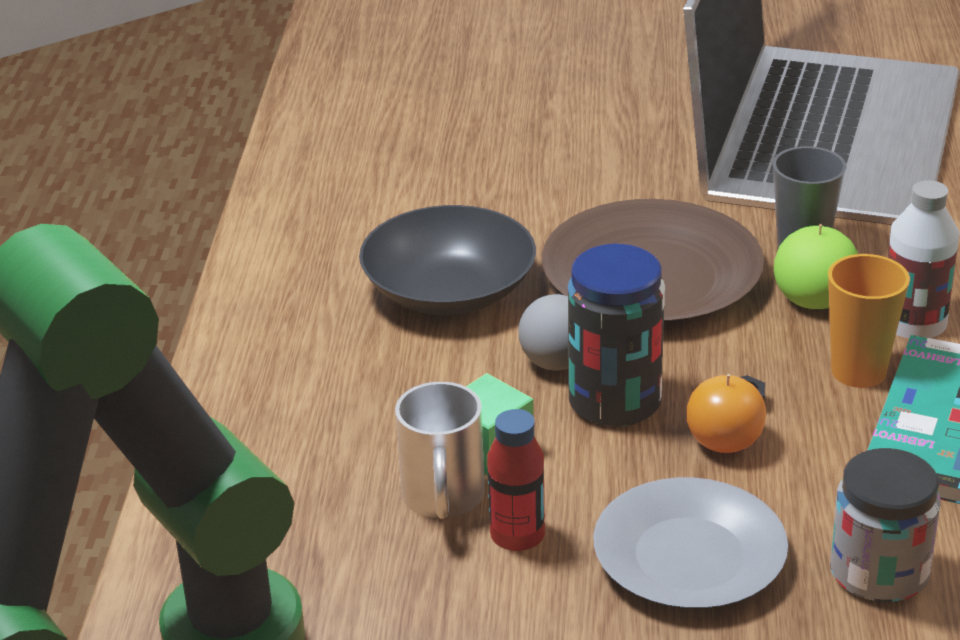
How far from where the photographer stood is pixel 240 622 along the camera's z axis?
4.469 ft

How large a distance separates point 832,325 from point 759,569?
0.274 meters

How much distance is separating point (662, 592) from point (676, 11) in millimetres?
1007

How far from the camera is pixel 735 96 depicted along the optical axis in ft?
6.552

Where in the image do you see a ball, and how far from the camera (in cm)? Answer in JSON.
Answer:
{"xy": [546, 332], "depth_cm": 163.5}

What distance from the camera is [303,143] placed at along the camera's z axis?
2021 mm

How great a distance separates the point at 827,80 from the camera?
81.68 inches

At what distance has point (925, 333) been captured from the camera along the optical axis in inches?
66.76

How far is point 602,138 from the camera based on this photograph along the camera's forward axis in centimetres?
201.0

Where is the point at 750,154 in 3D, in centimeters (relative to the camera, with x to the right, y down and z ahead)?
(27.7, -17.0, 194.8)

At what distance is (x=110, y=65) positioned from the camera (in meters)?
4.047

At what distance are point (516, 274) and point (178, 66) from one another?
7.923 feet

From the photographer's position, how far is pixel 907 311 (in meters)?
1.686

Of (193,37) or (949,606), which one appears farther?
(193,37)

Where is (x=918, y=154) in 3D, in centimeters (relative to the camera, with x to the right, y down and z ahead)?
(44.8, -16.9, 194.0)

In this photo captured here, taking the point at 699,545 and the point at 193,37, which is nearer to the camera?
the point at 699,545

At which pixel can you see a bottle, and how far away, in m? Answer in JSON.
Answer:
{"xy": [516, 483], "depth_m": 1.447}

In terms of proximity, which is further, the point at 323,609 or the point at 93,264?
the point at 323,609

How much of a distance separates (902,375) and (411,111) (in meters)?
0.679
